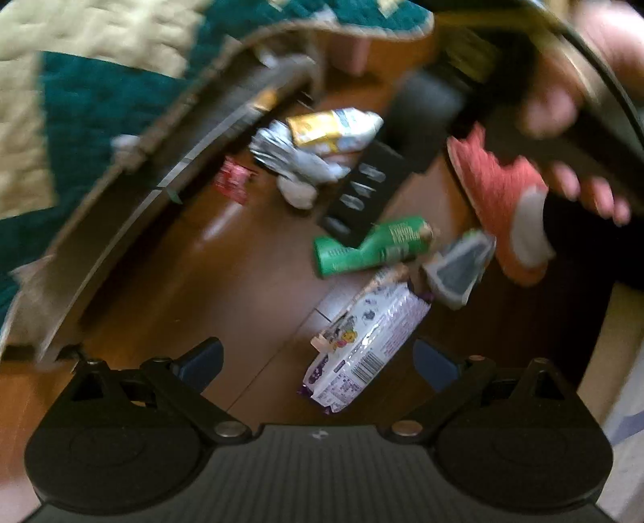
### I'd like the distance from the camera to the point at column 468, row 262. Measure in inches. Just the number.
14.4

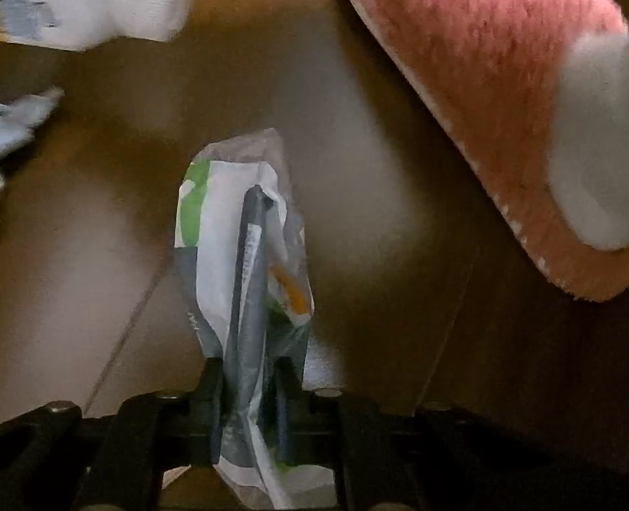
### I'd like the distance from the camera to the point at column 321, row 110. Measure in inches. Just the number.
10.1

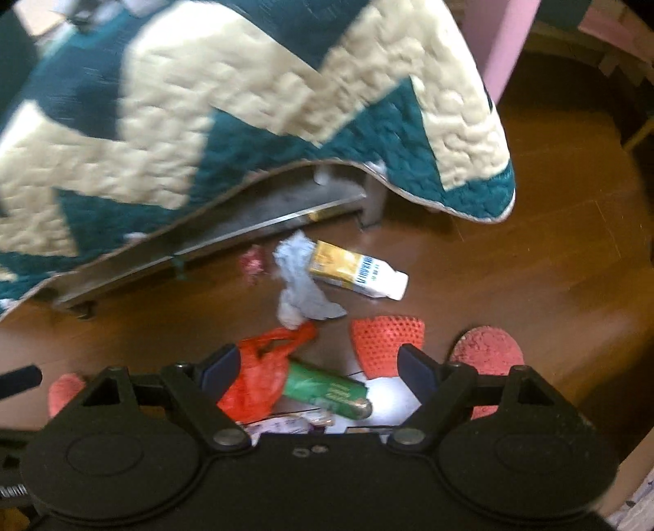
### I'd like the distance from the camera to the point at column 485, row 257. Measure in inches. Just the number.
17.6

